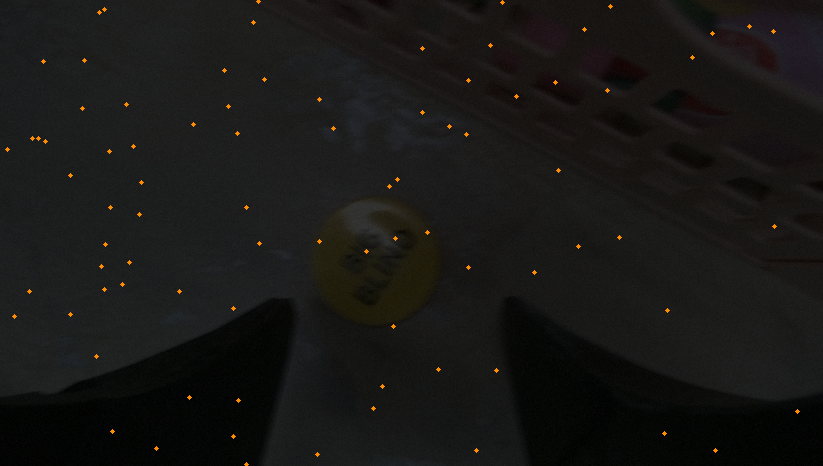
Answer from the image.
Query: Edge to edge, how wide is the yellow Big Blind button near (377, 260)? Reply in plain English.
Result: The yellow Big Blind button near (377, 260) measures 50 millimetres across.
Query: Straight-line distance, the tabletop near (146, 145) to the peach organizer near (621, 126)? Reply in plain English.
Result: The real-world distance between the tabletop near (146, 145) and the peach organizer near (621, 126) is approximately 182 millimetres.
